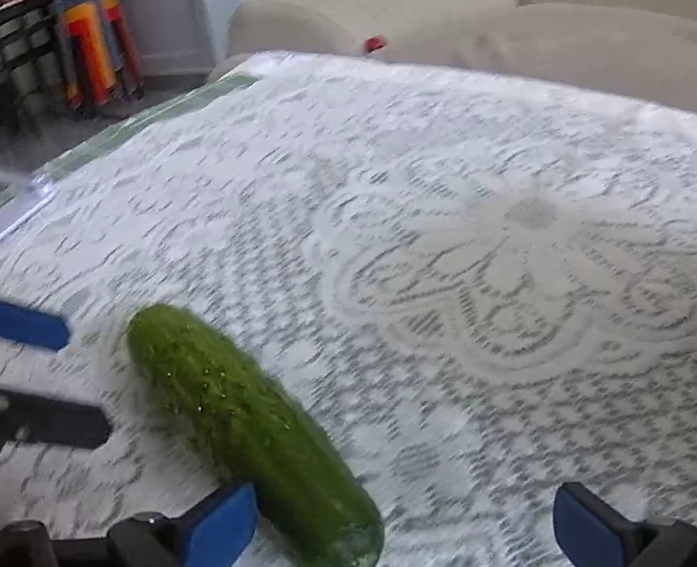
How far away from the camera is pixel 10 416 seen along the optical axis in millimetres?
157

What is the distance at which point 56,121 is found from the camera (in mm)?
2795

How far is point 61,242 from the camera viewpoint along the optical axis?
0.40 metres

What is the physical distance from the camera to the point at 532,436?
0.635 feet

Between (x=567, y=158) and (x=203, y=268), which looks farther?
(x=567, y=158)

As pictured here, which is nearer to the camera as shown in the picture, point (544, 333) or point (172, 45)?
point (544, 333)

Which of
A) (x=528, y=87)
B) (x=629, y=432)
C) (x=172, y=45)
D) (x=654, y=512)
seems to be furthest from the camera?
(x=172, y=45)

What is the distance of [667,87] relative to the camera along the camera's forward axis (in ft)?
1.72

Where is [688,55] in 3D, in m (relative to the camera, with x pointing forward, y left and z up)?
(0.602, -0.427, 0.314)

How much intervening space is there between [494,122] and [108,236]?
1.048ft

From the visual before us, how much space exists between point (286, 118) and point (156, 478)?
0.41 m

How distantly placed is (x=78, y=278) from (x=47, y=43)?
3251 mm

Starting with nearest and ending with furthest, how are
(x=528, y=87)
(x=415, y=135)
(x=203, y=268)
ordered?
(x=203, y=268) → (x=415, y=135) → (x=528, y=87)

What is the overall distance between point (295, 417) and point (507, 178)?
9.88 inches

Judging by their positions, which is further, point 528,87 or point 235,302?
point 528,87

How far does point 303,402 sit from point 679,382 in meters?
0.15

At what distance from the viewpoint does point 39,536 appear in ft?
0.25

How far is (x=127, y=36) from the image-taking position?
2464 mm

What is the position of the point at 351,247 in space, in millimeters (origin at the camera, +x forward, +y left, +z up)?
(317, -2, 20)

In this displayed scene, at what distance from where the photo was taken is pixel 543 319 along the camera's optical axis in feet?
0.80

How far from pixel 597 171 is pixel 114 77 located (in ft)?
8.80

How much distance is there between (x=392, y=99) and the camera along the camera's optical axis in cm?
53.6

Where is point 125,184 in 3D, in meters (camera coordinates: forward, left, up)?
(0.467, 0.195, 0.089)
